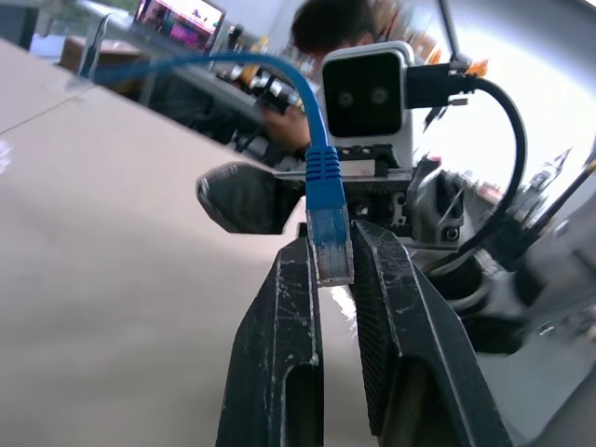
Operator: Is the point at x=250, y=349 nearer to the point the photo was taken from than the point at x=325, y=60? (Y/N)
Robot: Y
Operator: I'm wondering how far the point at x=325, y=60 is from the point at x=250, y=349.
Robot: 154 millimeters
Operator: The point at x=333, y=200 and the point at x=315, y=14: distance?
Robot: 910 millimeters
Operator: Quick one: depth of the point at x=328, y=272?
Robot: 90 millimeters
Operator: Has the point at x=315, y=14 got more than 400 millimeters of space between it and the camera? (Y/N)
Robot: Y
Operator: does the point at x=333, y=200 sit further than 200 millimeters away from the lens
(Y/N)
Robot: N
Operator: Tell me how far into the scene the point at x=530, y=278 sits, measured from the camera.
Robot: 298 millimeters
